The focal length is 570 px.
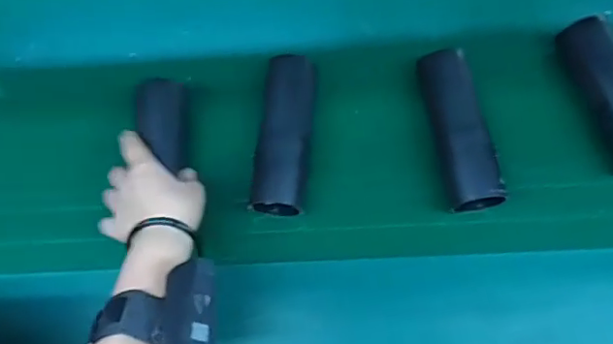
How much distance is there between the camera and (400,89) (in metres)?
0.61

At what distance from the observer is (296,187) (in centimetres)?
56.7

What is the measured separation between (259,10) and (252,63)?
34.8 cm

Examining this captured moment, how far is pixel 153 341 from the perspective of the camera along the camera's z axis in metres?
0.37

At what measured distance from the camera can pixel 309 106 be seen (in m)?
0.59

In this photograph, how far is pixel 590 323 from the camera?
1.799ft

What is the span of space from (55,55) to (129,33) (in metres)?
0.14

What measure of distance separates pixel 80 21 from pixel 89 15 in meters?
0.02

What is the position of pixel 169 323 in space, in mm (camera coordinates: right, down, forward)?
(-89, 96, 369)

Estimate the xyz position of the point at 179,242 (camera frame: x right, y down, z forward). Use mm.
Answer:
(-101, 54, 449)

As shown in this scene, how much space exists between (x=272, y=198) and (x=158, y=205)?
0.394 ft

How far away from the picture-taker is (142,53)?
992 millimetres

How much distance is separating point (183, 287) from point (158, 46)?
0.72 meters

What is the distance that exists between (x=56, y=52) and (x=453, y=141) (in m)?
0.64

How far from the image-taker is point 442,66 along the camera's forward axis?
1.936 feet

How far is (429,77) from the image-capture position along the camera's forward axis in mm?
595

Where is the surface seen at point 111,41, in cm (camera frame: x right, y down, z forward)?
(-33.6, -22.5, 94.8)

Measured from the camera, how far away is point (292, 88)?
57.4 centimetres
